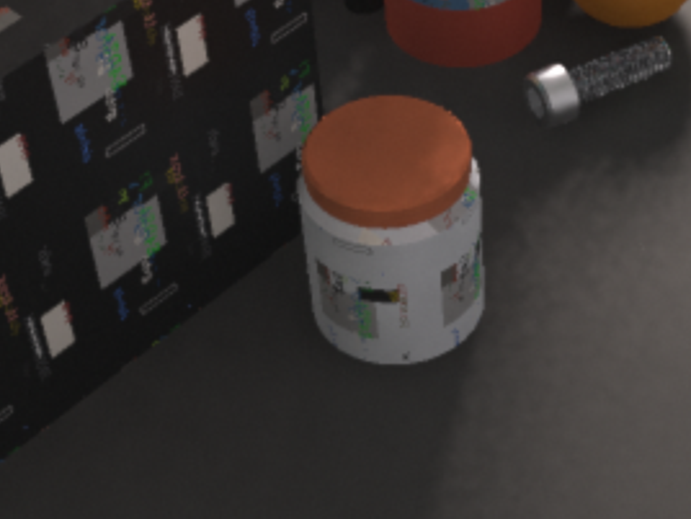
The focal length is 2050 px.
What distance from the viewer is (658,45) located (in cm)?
110.0

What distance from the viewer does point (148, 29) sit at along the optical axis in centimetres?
89.5

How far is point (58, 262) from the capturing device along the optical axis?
92.4cm

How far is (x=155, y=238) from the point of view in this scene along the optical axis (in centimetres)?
96.7

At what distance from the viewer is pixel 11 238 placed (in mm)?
895

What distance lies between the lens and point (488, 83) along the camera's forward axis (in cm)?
112.4

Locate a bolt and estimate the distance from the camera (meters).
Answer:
(589, 81), 1.087 meters

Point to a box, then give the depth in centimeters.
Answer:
(27, 182), 88.5 centimeters

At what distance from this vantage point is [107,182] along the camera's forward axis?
36.32 inches
